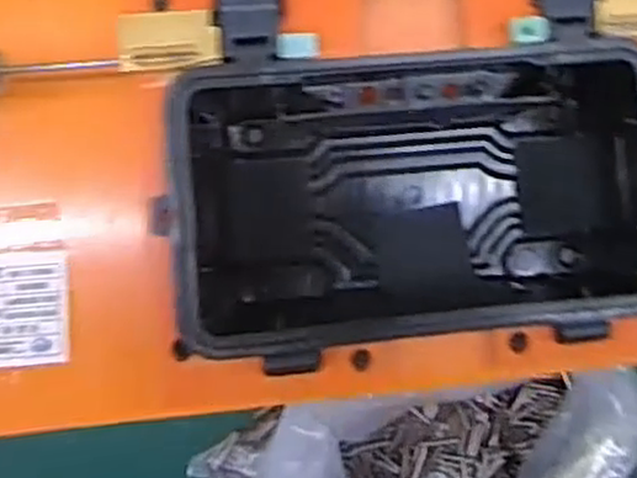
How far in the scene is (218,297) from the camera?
355mm

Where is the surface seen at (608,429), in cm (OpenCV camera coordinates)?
(12.1, 7.9, 34.5)

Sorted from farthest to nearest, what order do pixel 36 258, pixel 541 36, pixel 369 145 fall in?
pixel 369 145
pixel 36 258
pixel 541 36

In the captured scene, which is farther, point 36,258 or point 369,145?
point 369,145

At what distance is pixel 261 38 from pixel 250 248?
98 mm

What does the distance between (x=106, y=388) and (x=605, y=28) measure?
8.89 inches

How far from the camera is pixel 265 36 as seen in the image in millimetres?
292

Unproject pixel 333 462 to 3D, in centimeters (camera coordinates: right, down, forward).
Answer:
(0.9, 9.3, 36.9)

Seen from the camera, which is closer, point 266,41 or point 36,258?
point 266,41

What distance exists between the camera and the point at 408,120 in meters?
0.358

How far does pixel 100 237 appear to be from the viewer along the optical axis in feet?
1.075

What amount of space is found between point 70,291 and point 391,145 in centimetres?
14.0

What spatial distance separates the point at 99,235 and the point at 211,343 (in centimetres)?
7.0

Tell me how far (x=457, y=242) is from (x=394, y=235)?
28 mm

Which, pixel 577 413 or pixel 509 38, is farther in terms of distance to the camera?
pixel 577 413

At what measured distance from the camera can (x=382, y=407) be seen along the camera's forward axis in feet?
1.212

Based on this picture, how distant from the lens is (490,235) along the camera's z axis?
364 millimetres

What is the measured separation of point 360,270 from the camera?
366 millimetres

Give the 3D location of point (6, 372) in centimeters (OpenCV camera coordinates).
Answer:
(-10.9, 4.6, 33.0)

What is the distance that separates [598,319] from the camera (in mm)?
290

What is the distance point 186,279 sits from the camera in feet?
0.970

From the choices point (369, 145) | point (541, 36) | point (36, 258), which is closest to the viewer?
point (541, 36)
